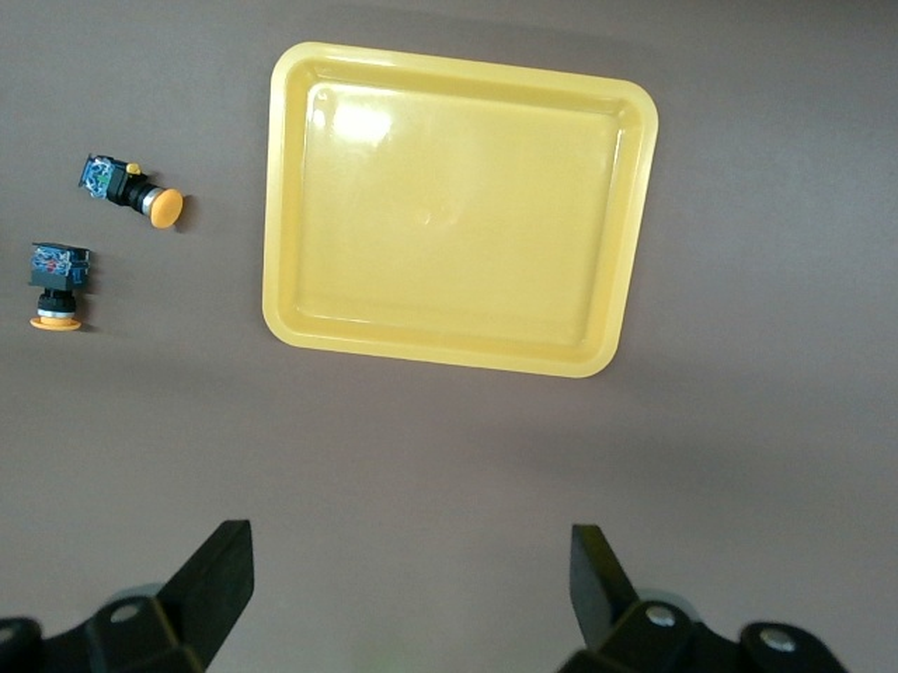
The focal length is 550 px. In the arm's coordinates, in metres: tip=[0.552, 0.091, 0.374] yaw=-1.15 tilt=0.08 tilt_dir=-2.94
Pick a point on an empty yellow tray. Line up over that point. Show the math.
Empty yellow tray: at (456, 211)
Going straight down, the gripper lands at: (444, 324)
Gap right in the picture ≈ 0.013 m
Gap up in the picture ≈ 0.108 m
Picture right, in the arm's axes = (cos(yaw), sin(yaw)) = (cos(-1.15), sin(-1.15)) = (0.408, -0.913)
Picture up, in the arm's axes = (-sin(yaw), cos(yaw)) = (0.913, 0.408)
Move = gap right · picture right + gap up · picture up = 0.013 · (0.408, -0.913) + 0.108 · (0.913, 0.408) = (0.104, 0.032) m
Target = tip + move = (0.552, 0.091) + (0.104, 0.032) = (0.656, 0.123) m
Length of the move = √(0.104² + 0.032²) = 0.109 m
Lined up before moving (within 0.02 m)? 0.109 ≥ 0.02, so no
